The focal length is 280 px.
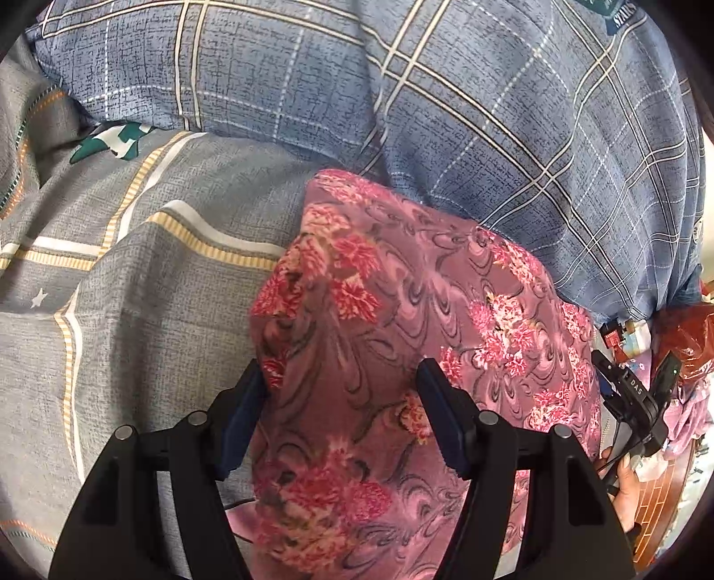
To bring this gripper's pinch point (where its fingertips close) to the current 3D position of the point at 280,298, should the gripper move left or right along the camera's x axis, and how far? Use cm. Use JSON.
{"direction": "left", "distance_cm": 2.8}

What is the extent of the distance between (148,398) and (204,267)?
0.061m

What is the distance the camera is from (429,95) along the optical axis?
146 millimetres

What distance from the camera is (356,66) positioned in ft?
0.423

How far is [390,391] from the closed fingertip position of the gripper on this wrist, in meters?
0.027

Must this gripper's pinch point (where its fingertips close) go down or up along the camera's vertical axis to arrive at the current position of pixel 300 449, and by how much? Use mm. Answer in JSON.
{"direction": "down", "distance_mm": 25}

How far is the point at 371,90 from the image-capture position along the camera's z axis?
0.144m

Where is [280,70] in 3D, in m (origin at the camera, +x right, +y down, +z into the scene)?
(-0.043, -0.140, 0.126)

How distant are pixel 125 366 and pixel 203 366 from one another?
1.34 inches

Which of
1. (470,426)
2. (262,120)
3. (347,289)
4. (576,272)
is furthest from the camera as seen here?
(576,272)

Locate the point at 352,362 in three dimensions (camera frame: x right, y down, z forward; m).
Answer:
(0.001, 0.028, 0.108)

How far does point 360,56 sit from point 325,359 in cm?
17.5

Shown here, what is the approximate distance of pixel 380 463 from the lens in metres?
0.100

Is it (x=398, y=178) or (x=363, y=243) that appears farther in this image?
(x=398, y=178)

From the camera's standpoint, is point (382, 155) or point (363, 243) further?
point (382, 155)

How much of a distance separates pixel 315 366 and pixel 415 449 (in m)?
0.062

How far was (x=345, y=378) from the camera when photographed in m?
0.105

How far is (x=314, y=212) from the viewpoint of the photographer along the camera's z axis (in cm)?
12.8

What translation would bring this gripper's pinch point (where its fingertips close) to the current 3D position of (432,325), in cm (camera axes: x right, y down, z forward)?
(4.3, -1.8, 0.7)

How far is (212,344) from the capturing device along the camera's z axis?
9.9 centimetres

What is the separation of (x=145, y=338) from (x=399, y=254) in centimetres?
12.7

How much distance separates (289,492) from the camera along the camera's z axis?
85mm

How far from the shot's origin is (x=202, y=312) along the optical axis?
0.101m

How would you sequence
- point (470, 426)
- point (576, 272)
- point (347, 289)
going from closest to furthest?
point (470, 426) < point (347, 289) < point (576, 272)

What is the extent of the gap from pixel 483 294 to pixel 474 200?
97mm

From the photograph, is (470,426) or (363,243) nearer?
(470,426)

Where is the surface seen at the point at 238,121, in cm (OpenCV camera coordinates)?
(-7.7, -11.9, 15.1)
